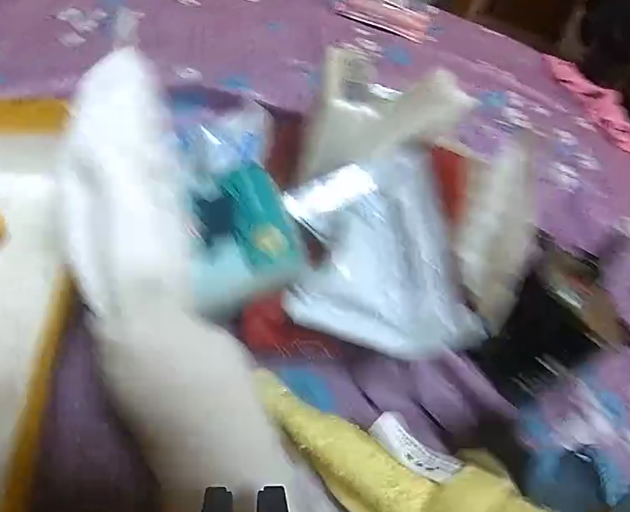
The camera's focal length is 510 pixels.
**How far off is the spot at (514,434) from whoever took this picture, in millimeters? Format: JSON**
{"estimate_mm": 198}

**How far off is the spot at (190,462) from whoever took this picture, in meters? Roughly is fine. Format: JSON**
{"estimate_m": 0.13}

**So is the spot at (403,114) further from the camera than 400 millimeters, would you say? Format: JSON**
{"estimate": false}

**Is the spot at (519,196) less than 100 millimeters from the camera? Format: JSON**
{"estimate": false}

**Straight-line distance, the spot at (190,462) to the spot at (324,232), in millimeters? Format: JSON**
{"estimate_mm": 91}

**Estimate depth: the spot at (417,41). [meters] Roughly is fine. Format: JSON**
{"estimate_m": 0.53}

